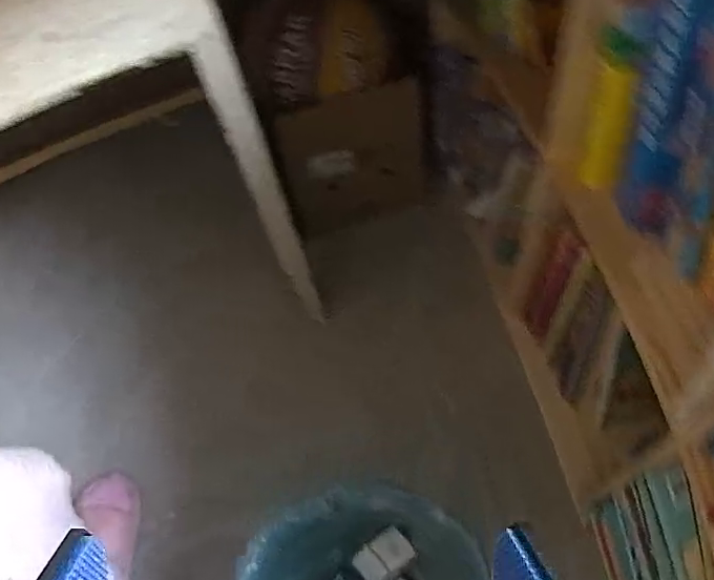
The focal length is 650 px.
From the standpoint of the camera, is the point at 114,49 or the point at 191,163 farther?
the point at 191,163

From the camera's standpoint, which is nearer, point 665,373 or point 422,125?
point 665,373

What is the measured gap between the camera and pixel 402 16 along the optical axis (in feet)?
2.62

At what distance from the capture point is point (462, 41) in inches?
29.81

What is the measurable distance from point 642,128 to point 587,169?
0.306ft

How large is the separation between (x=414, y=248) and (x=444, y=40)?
1.107ft

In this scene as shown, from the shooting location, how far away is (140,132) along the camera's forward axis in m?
1.15

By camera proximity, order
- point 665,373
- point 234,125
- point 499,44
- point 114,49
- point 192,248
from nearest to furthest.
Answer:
point 114,49, point 665,373, point 234,125, point 499,44, point 192,248

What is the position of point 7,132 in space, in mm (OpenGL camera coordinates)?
(-608, 298, -1001)

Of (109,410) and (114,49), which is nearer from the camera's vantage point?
(114,49)

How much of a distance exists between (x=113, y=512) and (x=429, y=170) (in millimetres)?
704

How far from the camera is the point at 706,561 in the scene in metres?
0.54

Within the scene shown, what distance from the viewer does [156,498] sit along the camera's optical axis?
33.73 inches

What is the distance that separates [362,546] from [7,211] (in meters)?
0.91

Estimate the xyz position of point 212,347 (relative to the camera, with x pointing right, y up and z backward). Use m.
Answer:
(-0.217, -0.085, -0.949)

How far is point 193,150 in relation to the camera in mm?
1113

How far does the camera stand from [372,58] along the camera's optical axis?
0.75 meters

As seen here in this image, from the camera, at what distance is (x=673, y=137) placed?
46.0cm

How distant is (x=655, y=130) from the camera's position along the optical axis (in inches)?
18.37

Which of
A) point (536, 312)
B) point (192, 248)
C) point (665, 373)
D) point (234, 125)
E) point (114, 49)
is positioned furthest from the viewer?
point (192, 248)

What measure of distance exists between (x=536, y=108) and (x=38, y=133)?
863 millimetres

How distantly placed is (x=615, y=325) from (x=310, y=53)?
1.532ft

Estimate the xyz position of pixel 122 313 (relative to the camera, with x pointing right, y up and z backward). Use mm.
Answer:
(-376, -33, -987)
